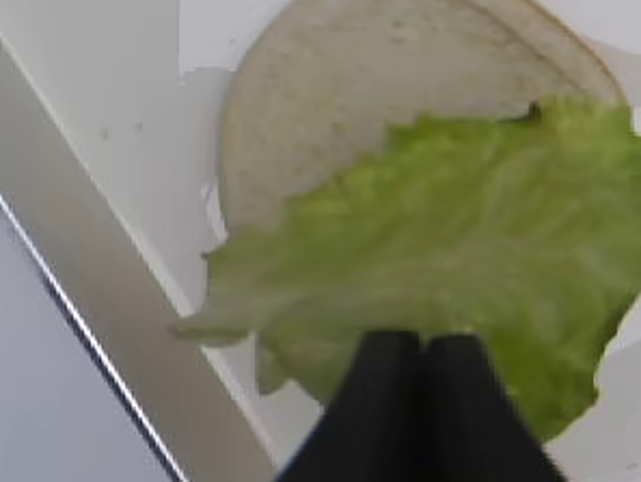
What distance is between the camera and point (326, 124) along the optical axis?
0.731 ft

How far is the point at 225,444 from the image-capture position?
25.6cm

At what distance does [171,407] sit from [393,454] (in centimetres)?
16.0

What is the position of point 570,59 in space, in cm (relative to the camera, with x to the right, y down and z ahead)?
(5.2, -3.7, 21.2)

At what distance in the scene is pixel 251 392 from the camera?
0.262m

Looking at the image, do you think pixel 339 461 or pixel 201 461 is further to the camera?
pixel 201 461

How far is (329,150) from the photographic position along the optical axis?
0.736ft

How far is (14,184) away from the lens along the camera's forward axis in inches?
9.14

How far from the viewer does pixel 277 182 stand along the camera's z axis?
22.8 centimetres

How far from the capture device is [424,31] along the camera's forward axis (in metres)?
0.214

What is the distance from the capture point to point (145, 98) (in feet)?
0.793

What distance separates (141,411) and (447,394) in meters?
0.149

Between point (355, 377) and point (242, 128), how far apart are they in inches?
5.05

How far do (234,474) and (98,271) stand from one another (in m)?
0.057

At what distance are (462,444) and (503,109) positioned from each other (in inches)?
5.33

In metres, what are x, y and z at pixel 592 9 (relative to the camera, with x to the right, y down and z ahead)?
(0.059, -0.050, 0.221)

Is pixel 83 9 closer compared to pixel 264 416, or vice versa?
pixel 83 9

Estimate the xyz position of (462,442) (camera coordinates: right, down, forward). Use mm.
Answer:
(12, 17, 92)

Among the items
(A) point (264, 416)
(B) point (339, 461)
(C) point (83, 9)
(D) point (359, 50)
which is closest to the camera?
(B) point (339, 461)

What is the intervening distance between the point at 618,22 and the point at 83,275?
129 millimetres

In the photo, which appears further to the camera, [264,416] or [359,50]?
[264,416]

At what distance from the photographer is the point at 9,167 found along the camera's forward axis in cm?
23.3

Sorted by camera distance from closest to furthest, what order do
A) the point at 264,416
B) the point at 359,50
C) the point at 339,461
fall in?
the point at 339,461 < the point at 359,50 < the point at 264,416
